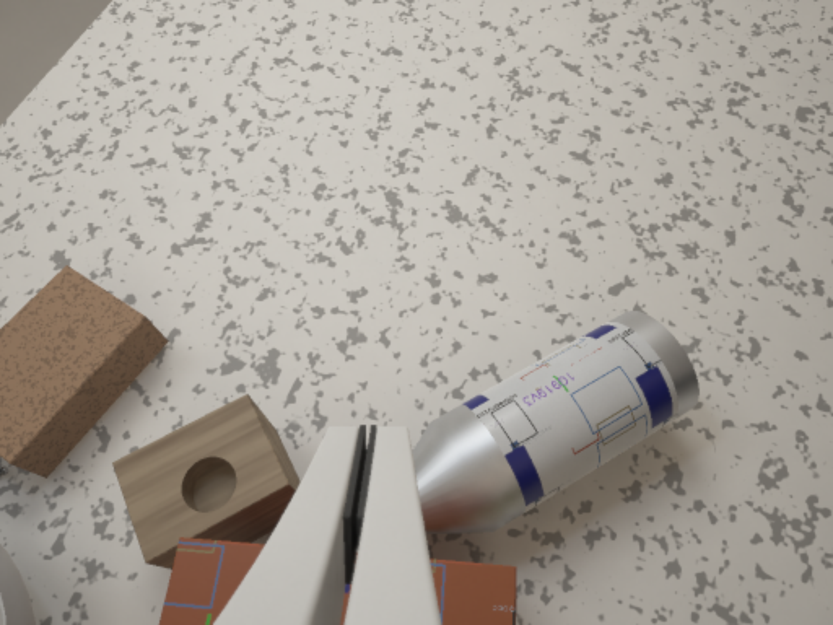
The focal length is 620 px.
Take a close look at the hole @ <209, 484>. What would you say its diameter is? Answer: 2.8 cm
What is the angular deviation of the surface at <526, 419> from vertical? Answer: 86°
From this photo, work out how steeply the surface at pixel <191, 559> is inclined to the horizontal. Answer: 0°
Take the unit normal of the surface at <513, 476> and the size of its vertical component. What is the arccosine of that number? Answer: 33°
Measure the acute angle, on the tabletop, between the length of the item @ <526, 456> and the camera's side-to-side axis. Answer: 30°
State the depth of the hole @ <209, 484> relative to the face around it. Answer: 1.7 cm
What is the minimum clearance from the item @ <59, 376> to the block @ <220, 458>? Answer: 6.6 cm
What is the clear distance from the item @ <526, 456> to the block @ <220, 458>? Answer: 2.9 cm
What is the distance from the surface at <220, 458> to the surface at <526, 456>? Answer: 15.7 cm
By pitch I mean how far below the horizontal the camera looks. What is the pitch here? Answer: 63°
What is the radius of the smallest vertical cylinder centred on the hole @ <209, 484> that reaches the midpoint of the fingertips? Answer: 10.3 cm
